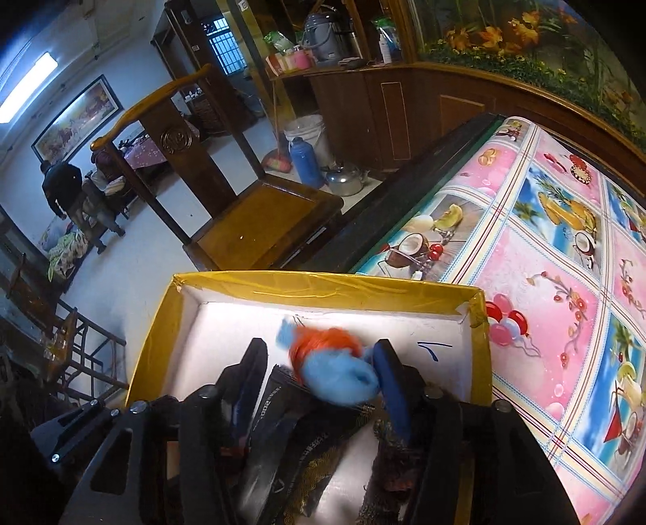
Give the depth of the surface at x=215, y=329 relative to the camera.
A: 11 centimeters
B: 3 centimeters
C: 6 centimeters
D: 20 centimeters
D
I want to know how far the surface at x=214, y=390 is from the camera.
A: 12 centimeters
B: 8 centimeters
B
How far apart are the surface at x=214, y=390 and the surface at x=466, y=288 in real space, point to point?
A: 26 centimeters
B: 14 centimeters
B
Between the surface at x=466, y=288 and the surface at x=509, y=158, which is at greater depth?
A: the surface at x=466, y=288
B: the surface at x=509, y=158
B
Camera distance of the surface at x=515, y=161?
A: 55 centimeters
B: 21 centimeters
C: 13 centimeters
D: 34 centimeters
B
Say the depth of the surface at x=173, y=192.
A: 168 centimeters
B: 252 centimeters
B
